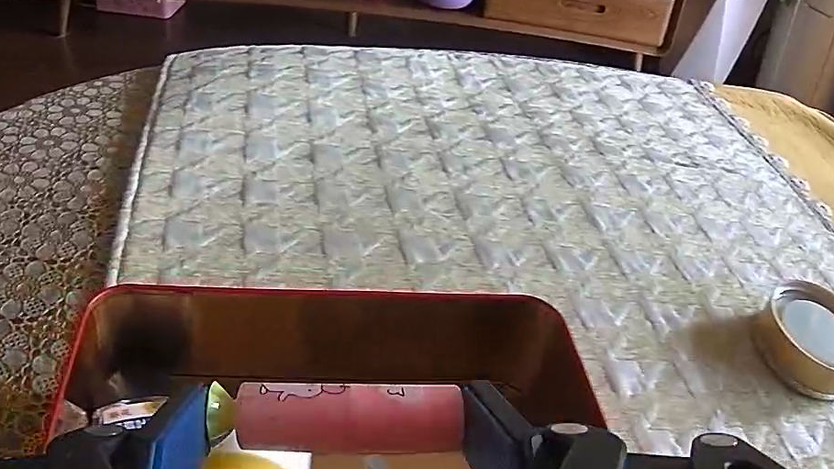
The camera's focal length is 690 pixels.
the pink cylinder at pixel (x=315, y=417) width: 0.6 inches
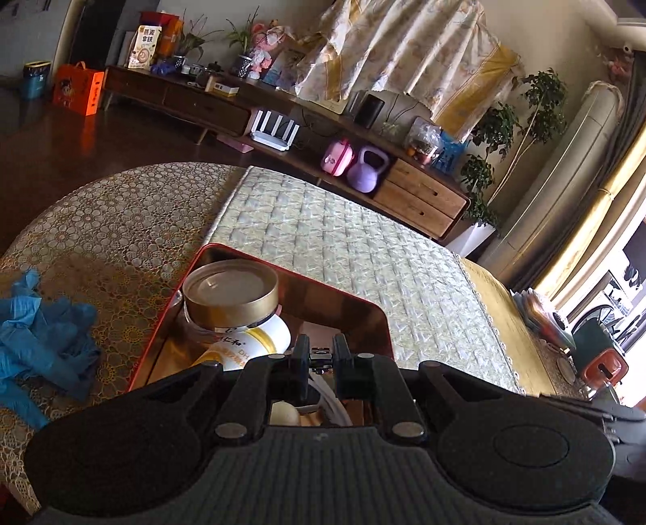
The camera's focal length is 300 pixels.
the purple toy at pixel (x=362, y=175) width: 5.7 inches
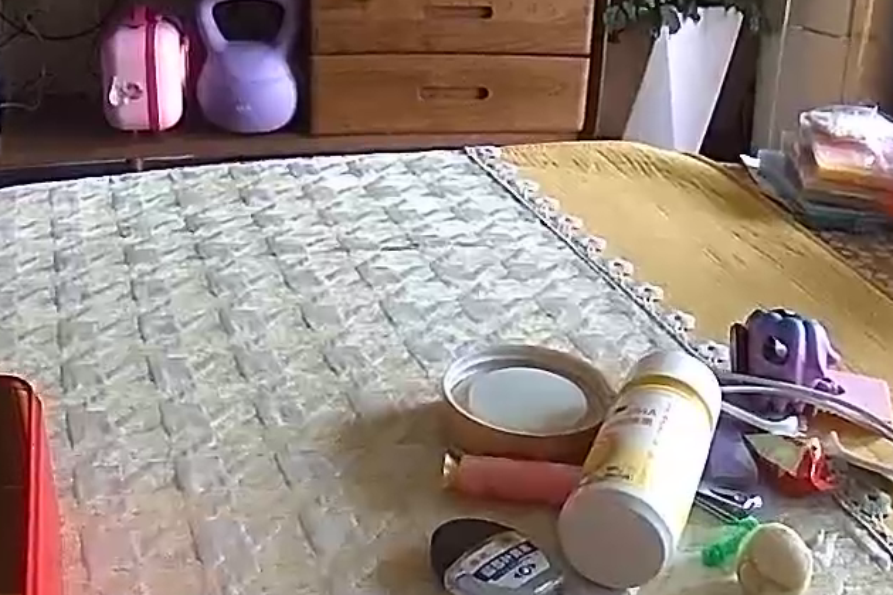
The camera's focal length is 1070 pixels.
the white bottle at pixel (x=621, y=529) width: 1.7 inches
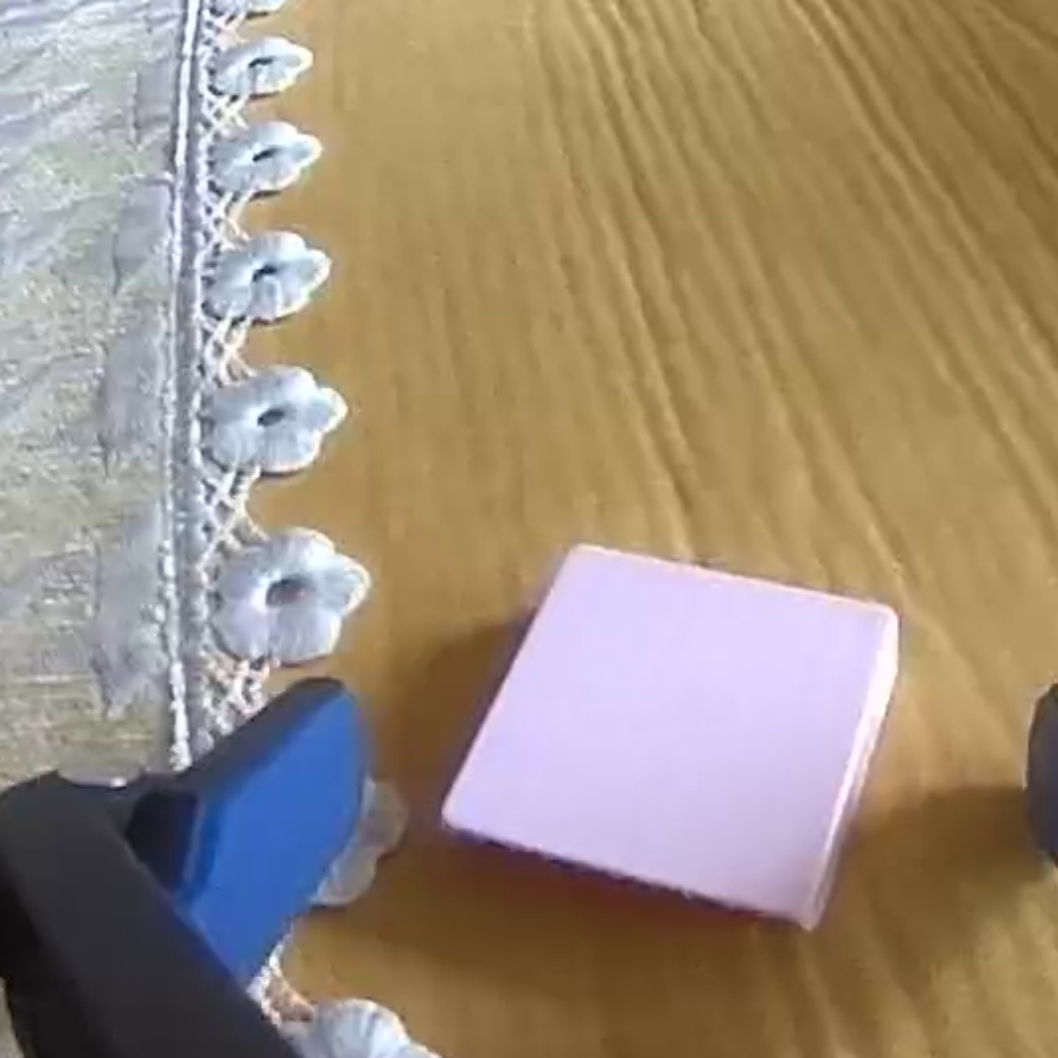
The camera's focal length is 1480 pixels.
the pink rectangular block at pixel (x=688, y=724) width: 1.6 inches
